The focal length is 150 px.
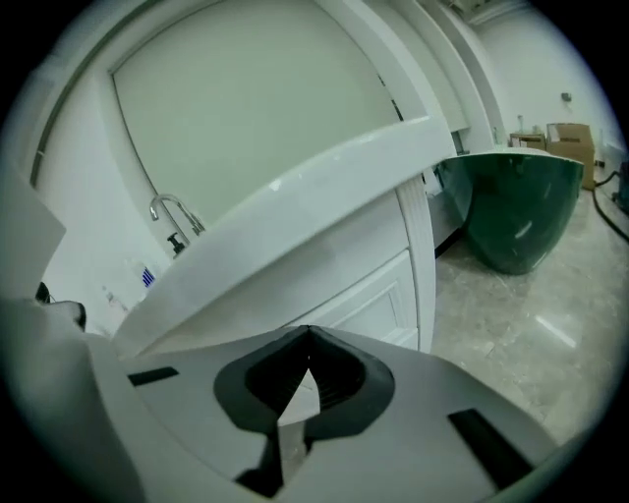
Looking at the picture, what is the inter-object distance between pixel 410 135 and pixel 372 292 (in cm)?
18.5

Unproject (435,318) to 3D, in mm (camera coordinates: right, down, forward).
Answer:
(622, 333, 588)

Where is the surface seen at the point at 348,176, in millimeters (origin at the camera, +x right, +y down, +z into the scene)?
(25, -53, 95)

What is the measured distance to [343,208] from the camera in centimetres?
10.3

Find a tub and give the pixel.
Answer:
(512, 211)

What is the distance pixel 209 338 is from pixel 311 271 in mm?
168

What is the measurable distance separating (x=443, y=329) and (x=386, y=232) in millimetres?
756

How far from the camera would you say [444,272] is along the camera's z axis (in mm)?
747

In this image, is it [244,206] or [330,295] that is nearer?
[244,206]

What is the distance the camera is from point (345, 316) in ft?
0.65

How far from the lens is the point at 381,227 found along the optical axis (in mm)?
162

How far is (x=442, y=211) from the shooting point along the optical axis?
761 mm

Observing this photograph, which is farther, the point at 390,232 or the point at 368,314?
the point at 368,314

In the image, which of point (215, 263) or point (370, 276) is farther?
point (370, 276)

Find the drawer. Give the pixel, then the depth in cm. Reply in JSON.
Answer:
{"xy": [368, 296], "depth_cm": 19.5}

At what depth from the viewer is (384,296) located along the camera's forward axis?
0.20 m

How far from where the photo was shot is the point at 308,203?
9.6cm

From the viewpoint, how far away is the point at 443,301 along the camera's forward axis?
628mm

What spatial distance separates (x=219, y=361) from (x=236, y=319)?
0.12 metres
